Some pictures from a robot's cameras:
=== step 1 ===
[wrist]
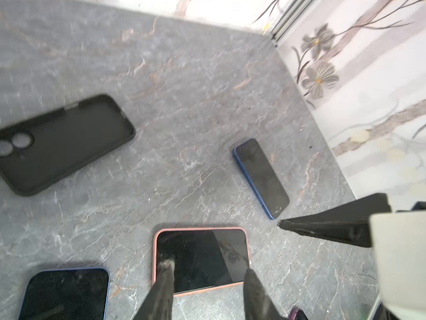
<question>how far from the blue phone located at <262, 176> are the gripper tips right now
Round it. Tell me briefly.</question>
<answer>Roughly 32 cm.</answer>
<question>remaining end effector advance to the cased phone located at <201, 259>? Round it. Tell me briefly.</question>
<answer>Estimated 13 cm.</answer>
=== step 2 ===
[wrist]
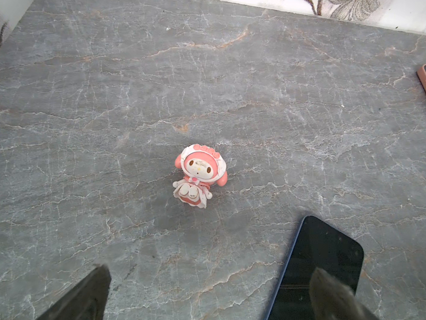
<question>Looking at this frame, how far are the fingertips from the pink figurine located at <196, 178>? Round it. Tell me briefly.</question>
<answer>12 cm, roughly.</answer>
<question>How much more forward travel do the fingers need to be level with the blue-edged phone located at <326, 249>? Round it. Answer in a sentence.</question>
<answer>That'd be 9 cm.</answer>
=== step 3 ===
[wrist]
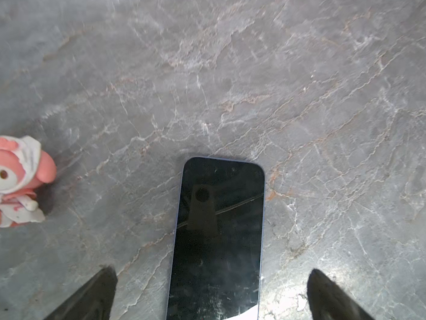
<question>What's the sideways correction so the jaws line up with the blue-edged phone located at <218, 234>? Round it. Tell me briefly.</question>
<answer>About 1 cm to the right, I think.</answer>
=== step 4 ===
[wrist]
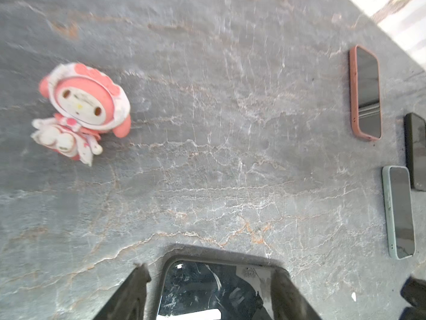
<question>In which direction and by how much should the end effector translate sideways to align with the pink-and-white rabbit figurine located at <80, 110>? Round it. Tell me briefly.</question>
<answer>Best guess: 8 cm to the left.</answer>
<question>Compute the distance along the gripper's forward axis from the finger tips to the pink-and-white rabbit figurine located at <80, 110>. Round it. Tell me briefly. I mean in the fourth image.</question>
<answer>7 cm.</answer>
